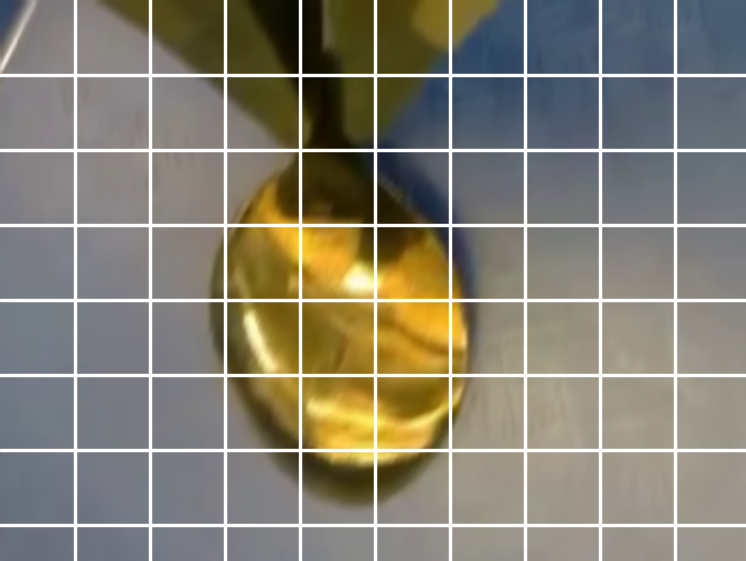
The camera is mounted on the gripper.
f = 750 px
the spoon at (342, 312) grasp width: 47 millimeters
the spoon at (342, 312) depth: 113 millimeters
